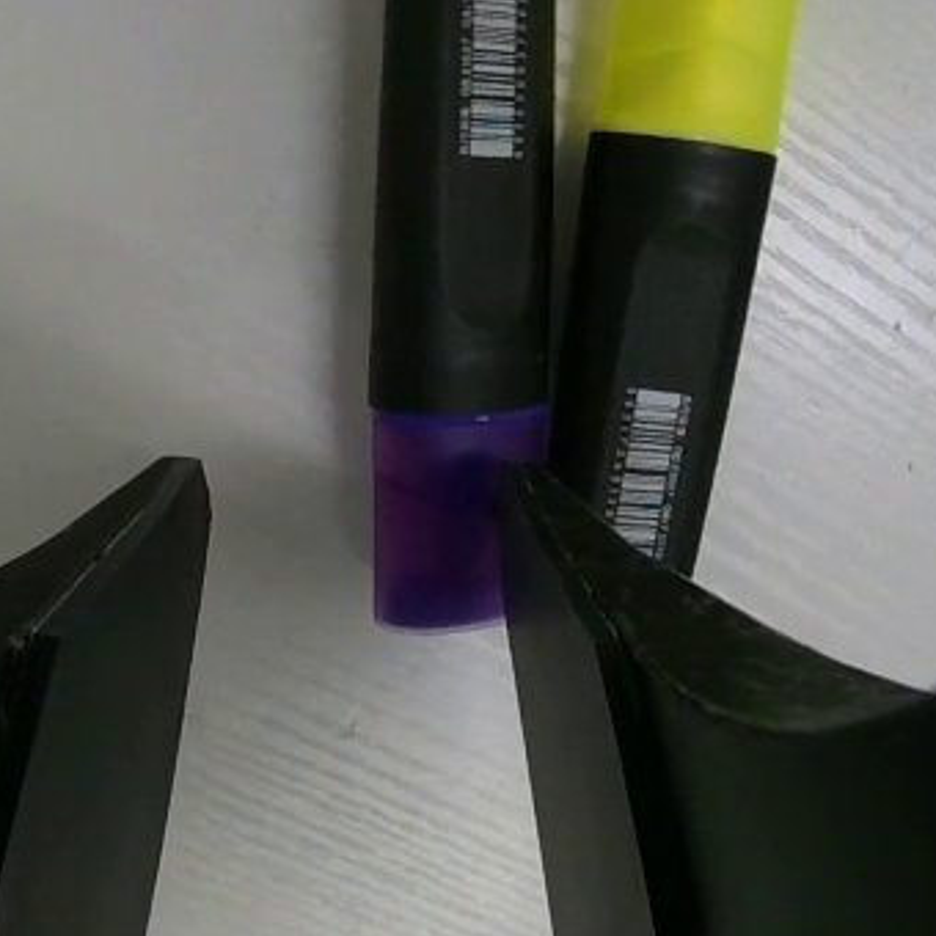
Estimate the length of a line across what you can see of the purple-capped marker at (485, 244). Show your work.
Real span ≈ 2.5 cm
Edge pixels: (376, 241), (549, 246)
Span in the image = √((549 - 376)² + (246 - 241)²) = 173 px
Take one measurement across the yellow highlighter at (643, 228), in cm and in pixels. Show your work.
Real span ≈ 2.6 cm
Edge pixels: (580, 217), (759, 250)
Span in the image = √((759 - 580)² + (250 - 217)²) = 182 px
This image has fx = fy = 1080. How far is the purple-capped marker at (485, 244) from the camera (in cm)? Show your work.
Distance = focal length · real span / span in the image = 1080 · 2.5 / 173 = 15.6 cm
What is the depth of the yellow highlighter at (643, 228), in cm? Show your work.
Distance = focal length · real span / span in the image = 1080 · 2.6 / 182 = 15.4 cm
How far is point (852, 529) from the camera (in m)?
0.18
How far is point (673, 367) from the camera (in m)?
0.15
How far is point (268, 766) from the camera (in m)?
0.17
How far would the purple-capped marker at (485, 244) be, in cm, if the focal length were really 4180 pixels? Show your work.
Distance = focal length · real span / span in the image = 4180 · 2.5 / 173 = 60.4 cm
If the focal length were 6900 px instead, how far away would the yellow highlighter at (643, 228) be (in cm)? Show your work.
Distance = focal length · real span / span in the image = 6900 · 2.6 / 182 = 98.6 cm
